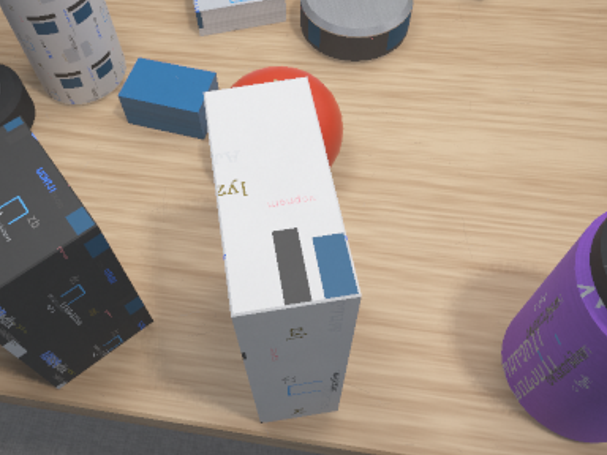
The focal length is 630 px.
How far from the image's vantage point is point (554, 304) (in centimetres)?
28.9

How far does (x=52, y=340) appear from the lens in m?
0.32

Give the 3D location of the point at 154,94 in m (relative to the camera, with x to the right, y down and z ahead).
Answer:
(-0.103, -0.092, 0.422)

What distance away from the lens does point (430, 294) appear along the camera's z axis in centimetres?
38.9

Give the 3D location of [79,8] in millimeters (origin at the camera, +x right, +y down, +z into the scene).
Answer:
(-144, -141, 385)

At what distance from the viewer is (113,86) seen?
455mm

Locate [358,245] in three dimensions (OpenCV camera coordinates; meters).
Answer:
(0.034, 0.011, 0.404)

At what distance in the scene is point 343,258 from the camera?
21.4 cm

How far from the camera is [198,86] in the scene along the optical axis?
42.5cm

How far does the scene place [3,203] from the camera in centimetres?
27.4

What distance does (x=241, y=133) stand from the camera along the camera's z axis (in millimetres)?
238

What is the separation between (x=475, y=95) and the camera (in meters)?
0.46
